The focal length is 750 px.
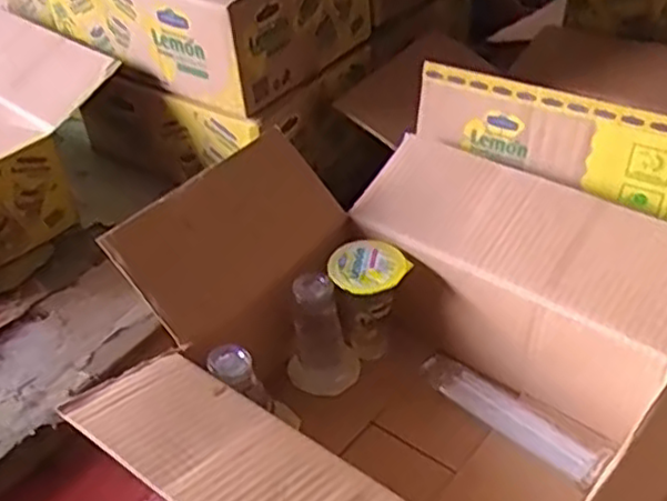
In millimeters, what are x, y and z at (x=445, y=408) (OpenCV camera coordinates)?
(109, 153, 730)

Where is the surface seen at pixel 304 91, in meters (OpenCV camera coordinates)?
(-0.035, -0.192, 0.919)

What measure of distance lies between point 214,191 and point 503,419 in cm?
34.7

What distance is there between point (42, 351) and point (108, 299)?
0.319 ft

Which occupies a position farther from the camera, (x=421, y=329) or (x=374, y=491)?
(x=421, y=329)

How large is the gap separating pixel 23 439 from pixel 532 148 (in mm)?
571

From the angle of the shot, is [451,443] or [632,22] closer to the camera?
[451,443]

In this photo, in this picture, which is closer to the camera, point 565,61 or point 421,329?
point 421,329

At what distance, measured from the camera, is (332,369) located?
74.8 centimetres

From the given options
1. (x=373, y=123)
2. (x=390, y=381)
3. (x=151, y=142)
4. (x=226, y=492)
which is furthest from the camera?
(x=151, y=142)

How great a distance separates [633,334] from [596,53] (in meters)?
0.548

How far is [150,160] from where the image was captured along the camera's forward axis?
1.035m

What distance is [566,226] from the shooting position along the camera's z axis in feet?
2.292

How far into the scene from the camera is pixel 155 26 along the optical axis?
2.868 ft

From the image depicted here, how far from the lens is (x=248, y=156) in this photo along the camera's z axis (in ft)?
2.393

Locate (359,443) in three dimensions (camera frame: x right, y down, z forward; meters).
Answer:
(0.024, 0.184, 0.710)

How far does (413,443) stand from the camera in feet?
2.326

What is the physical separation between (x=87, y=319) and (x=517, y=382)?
0.457 m

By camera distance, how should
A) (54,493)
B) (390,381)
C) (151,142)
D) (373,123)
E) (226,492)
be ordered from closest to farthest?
1. (226,492)
2. (54,493)
3. (390,381)
4. (373,123)
5. (151,142)

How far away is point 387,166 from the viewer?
31.62 inches

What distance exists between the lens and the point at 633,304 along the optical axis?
2.104ft

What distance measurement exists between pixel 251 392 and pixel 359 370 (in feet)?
0.517

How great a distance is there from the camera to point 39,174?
2.841ft
